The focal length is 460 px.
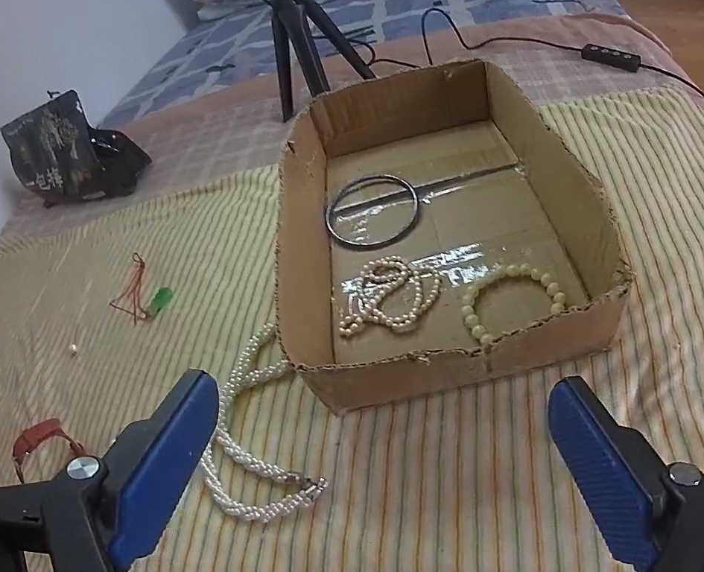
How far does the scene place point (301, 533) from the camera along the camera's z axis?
0.215m

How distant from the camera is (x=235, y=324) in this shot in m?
0.321

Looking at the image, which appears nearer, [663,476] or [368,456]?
[663,476]

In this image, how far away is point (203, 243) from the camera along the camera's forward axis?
0.392 m

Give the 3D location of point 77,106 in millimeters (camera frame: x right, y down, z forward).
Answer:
(-322, -198, 433)

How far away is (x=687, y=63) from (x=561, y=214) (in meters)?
1.148

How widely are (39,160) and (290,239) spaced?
1.597 ft

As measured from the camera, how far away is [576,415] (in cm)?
9.1

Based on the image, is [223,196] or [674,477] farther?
[223,196]

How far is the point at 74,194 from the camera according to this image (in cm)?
53.1

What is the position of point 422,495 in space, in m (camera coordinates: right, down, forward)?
(0.034, 0.106, 0.212)

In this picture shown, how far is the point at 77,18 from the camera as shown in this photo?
0.733 meters

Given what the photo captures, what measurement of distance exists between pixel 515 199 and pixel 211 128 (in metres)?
0.408

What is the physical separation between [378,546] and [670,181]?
0.310 metres

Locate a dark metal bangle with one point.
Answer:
[373, 211]

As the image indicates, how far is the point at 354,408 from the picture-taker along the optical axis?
23.6 cm

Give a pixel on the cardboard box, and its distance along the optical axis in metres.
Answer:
[591, 192], 0.219 metres

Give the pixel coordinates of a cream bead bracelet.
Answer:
(513, 300)

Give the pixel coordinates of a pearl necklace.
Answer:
(251, 463)

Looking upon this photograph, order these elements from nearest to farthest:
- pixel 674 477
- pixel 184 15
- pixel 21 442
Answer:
pixel 674 477
pixel 21 442
pixel 184 15

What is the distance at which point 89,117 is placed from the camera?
0.801m
